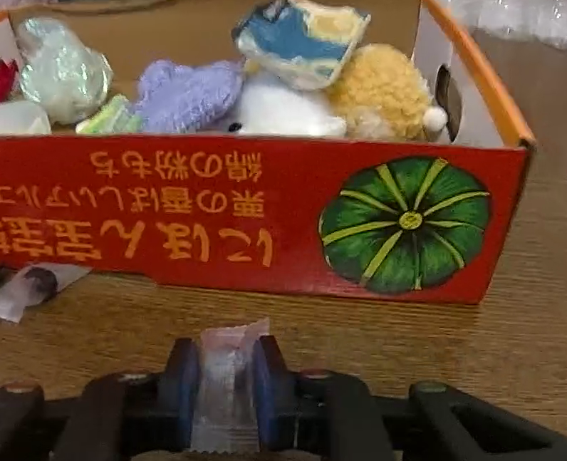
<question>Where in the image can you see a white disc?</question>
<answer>This photo doesn't show any white disc.</answer>
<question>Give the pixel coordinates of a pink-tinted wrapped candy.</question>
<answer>(226, 381)</answer>
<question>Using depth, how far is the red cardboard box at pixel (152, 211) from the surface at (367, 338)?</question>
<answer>Approximately 91 millimeters.</answer>
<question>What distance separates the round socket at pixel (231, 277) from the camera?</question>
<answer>I can't spot any round socket.</answer>
